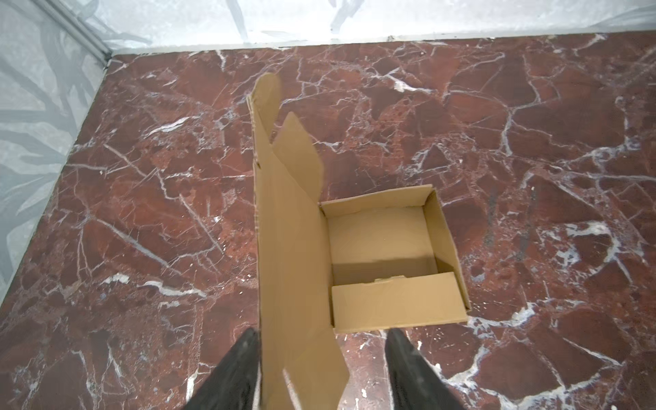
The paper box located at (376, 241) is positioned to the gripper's right.
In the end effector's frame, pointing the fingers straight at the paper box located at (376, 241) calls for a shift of 8.8 cm to the right and 11.1 cm down.
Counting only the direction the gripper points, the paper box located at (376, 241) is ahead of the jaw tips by 22.4 cm.
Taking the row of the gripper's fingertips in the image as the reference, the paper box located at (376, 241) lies above it.
